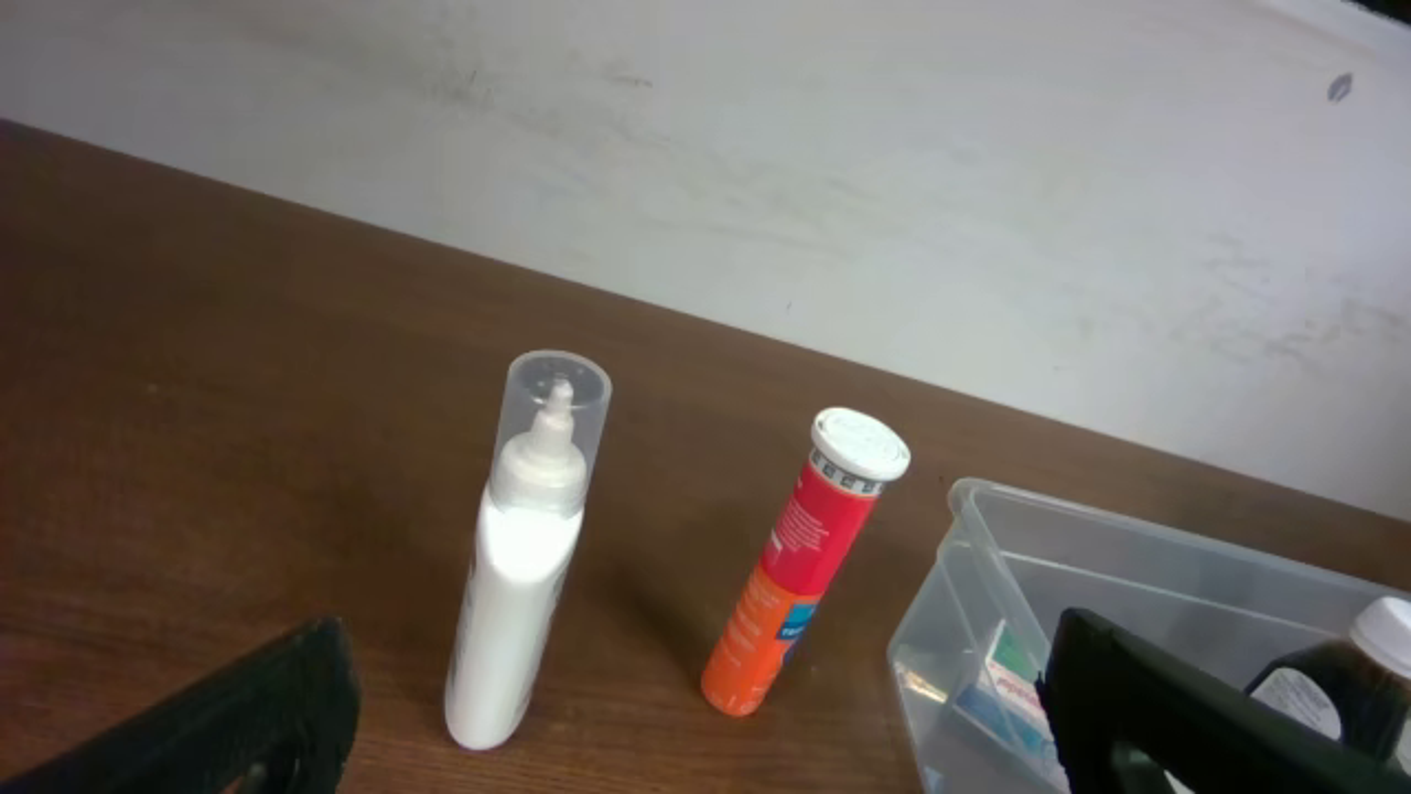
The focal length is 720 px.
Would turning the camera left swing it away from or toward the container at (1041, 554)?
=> Away from
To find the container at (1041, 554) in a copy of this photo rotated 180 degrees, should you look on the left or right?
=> Left
